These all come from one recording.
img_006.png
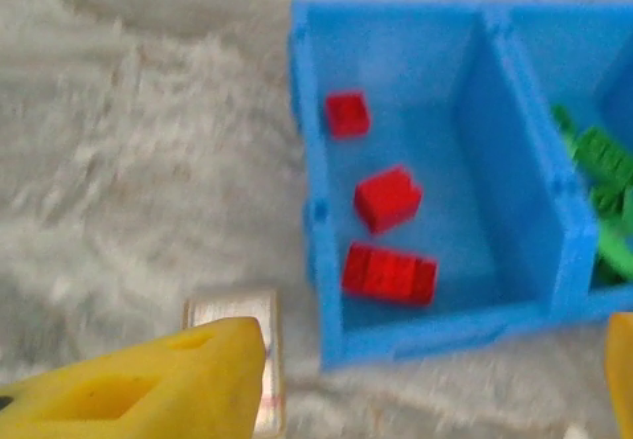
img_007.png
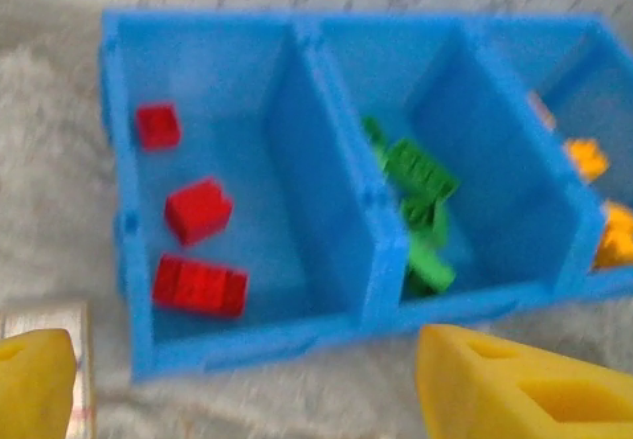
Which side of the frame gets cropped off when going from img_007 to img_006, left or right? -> right
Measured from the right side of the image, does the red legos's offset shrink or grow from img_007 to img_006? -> shrink
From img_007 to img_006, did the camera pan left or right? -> left
